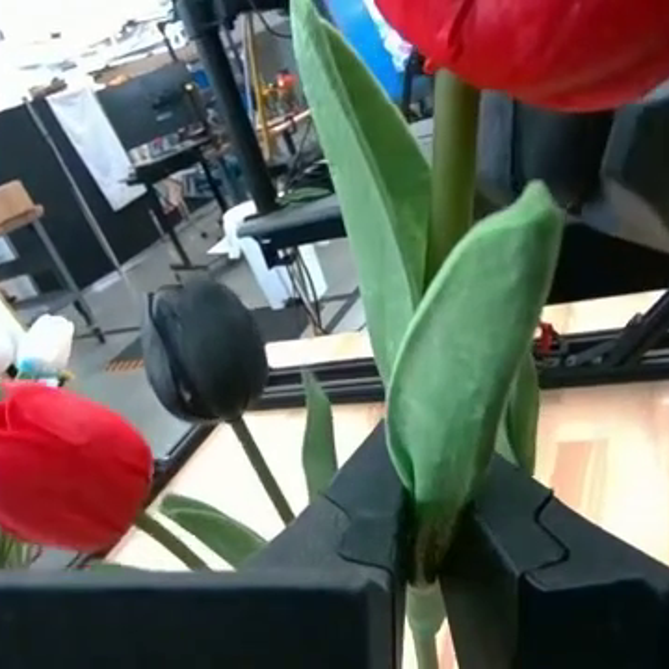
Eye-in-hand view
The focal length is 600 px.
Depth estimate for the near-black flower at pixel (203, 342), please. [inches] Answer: 7.0 inches
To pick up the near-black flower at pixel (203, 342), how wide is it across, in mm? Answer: 35 millimetres
